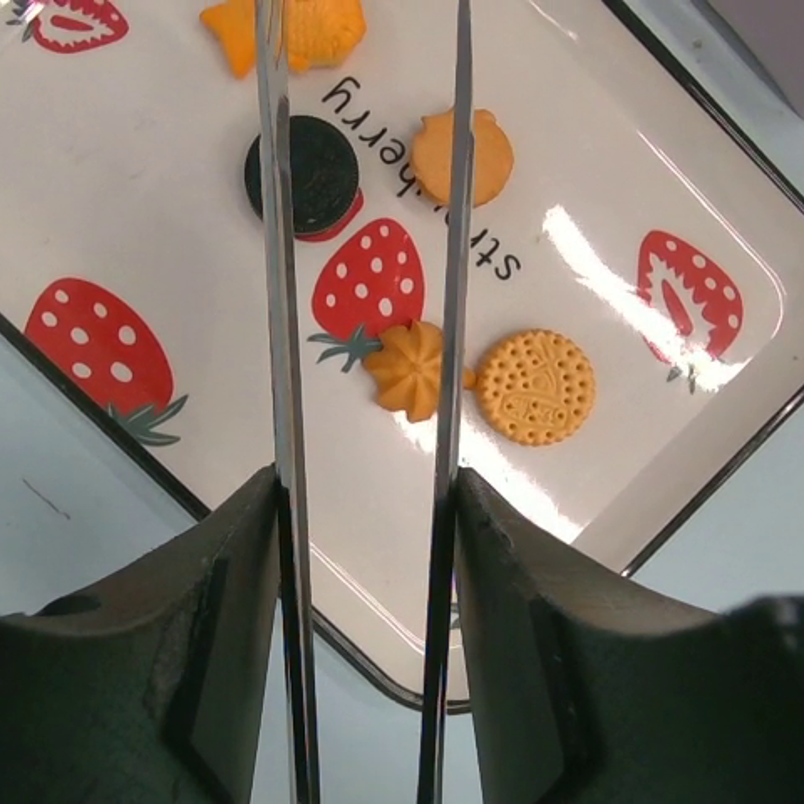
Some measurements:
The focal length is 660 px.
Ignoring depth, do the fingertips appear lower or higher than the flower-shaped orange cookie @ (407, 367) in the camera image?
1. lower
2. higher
1
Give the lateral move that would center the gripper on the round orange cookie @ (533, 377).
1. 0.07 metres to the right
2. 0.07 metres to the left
1
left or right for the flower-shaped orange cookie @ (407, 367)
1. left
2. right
2
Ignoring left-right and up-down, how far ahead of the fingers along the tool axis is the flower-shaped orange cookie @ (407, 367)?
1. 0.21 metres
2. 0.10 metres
2
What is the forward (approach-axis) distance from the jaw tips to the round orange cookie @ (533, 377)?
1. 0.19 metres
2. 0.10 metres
2
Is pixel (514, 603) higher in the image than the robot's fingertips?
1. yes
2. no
2
